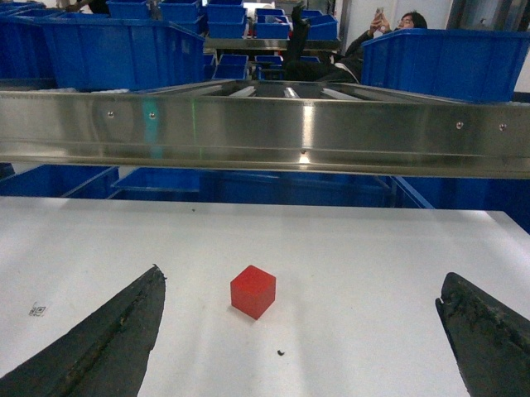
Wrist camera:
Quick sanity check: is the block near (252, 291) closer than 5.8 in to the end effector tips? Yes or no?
no
